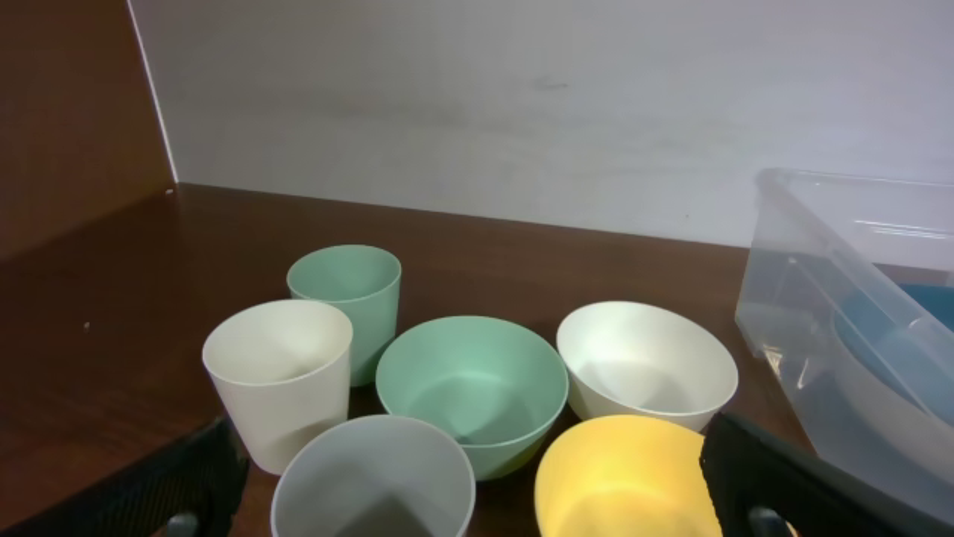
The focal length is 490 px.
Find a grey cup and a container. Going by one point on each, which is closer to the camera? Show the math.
Grey cup: pixel (376, 482), depth: about 23.1 cm
Container: pixel (845, 306), depth: about 28.2 cm
Compare the depths: 23.1 < 28.2
Closer to the camera: grey cup
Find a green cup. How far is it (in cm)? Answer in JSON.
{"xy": [346, 276], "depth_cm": 37.3}
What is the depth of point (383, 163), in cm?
64.0
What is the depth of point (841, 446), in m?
0.29
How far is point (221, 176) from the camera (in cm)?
69.7
